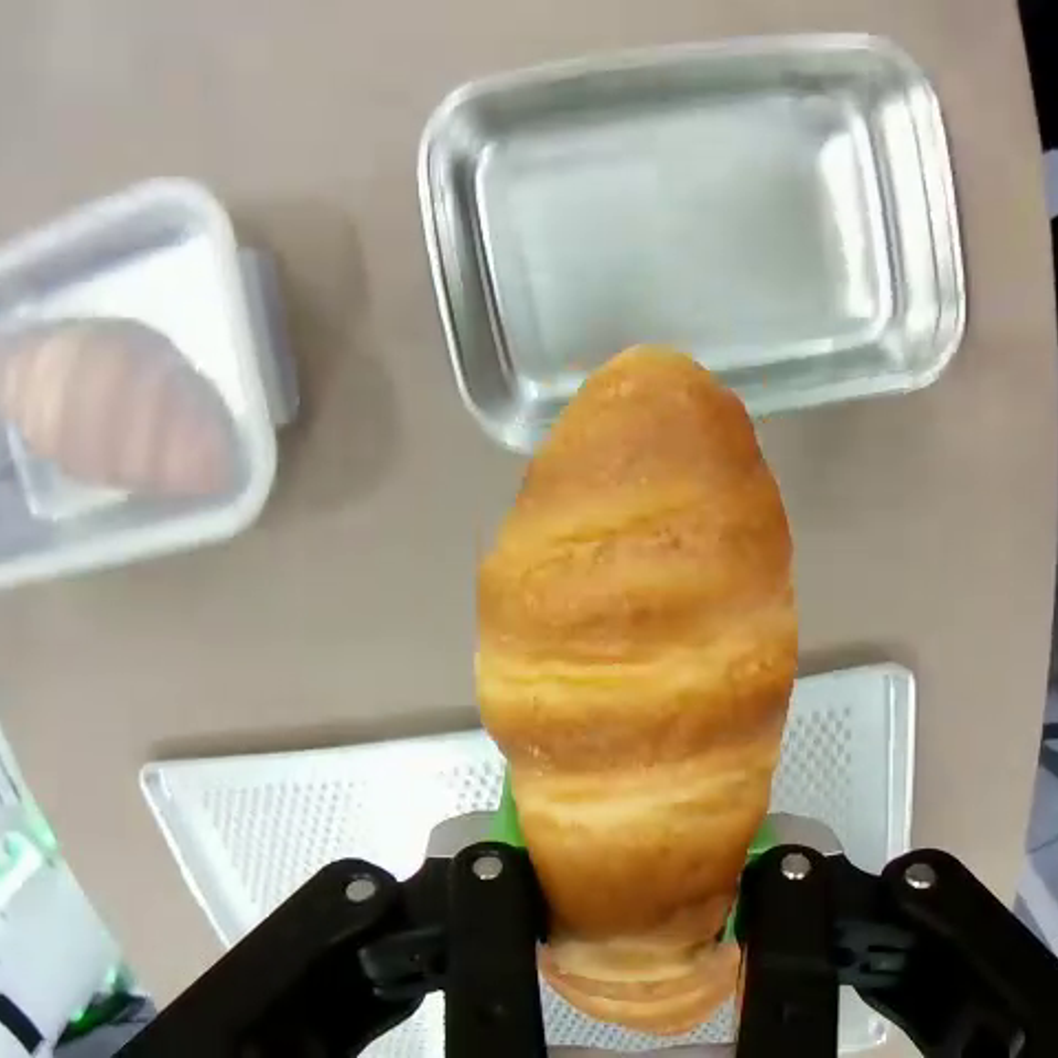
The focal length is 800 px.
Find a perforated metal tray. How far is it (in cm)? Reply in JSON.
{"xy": [252, 825], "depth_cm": 38.8}
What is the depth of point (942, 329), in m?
0.273
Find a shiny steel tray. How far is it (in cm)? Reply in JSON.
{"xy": [737, 203], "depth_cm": 30.1}
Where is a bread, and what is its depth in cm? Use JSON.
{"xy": [638, 629], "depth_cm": 10.0}
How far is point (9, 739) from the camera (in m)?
0.370
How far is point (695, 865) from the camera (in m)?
0.103
